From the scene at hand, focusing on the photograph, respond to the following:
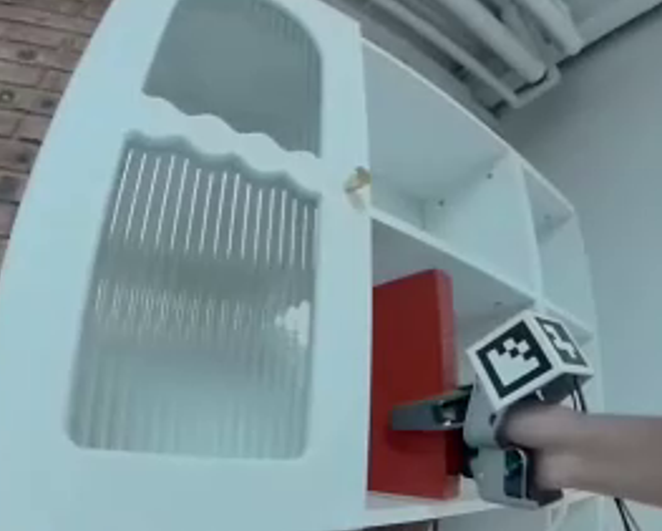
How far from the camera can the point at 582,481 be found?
0.838ft

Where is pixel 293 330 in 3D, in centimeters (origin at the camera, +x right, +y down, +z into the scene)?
(-3.2, 5.4, 31.7)

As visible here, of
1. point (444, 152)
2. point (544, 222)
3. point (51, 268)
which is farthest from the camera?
point (544, 222)

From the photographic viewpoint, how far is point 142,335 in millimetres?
252

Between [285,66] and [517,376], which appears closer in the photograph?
[517,376]

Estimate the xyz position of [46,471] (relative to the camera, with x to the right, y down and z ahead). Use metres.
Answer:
(-0.180, 0.119, 0.174)

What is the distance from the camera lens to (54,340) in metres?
0.21

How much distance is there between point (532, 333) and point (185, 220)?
0.30 meters

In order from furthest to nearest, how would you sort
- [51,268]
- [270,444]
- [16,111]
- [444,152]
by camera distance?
1. [444,152]
2. [16,111]
3. [270,444]
4. [51,268]

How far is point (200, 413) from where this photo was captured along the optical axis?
25.1 centimetres

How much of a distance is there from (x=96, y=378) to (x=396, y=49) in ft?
4.74

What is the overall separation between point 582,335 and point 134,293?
89.4cm

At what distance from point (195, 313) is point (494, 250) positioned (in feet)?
2.06

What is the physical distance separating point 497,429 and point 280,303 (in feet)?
0.71

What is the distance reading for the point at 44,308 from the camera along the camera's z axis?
0.21m

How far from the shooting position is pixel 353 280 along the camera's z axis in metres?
0.37

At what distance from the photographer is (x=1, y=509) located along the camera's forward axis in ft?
0.48

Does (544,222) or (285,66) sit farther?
(544,222)

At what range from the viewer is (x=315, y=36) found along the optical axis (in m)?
0.49

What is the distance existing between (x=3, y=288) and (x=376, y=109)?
644mm

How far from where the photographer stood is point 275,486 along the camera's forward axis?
252 mm

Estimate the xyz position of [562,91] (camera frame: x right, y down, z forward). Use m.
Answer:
(0.919, -0.740, 1.459)

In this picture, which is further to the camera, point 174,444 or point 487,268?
point 487,268
